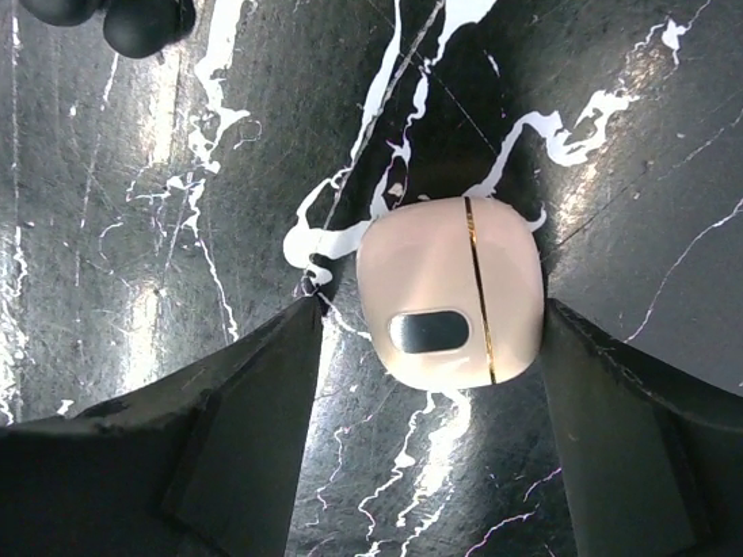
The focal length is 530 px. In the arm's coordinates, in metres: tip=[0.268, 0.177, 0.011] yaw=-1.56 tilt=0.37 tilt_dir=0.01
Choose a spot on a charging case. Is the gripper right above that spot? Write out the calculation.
Charging case: pixel (450, 293)
Going straight down, the gripper lands at: (424, 306)
Gap right in the picture ≈ 0.006 m
Gap up in the picture ≈ 0.020 m
Picture right, in the arm's axes = (cos(yaw), sin(yaw)) = (cos(-1.56), sin(-1.56)) = (0.011, -1.000)
Picture up, in the arm's axes = (-sin(yaw), cos(yaw)) = (1.000, 0.011)
Move = gap right × picture right + gap up × picture up = 0.006 × (0.011, -1.000) + 0.020 × (1.000, 0.011) = (0.020, -0.006) m
Goal = tip + move = (0.268, 0.177) + (0.020, -0.006) = (0.288, 0.171) m
Length of the move = √(0.020² + (-0.006)²) = 0.021 m
Lined up (within 0.02 m)? 0.021 ≥ 0.02, so no
